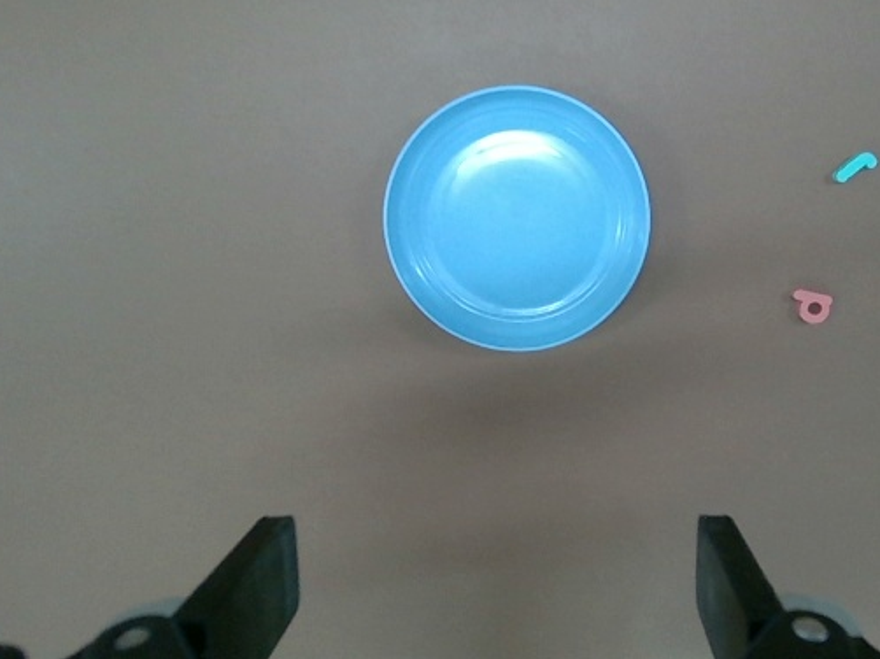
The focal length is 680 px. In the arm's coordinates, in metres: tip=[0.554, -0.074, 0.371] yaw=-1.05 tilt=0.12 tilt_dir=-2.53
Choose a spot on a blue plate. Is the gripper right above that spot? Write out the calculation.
Blue plate: pixel (518, 218)
Where the gripper would land: (522, 256)
Offset right in the picture ~ -0.003 m
Offset up in the picture ~ 0.029 m
Picture right, in the arm's axes = (cos(yaw), sin(yaw)) = (cos(-1.05), sin(-1.05)) = (0.498, -0.867)
Picture up, in the arm's axes = (-sin(yaw), cos(yaw)) = (0.867, 0.498)
Move = offset right * picture right + offset up * picture up = -0.003 * (0.498, -0.867) + 0.029 * (0.867, 0.498) = (0.024, 0.017) m
Goal = tip + move = (0.554, -0.074) + (0.024, 0.017) = (0.578, -0.057) m
Distance to move = sqrt(0.024**2 + 0.017**2) = 0.029 m
Lined up (within 0.02 m)? 0.029 >= 0.02, so no
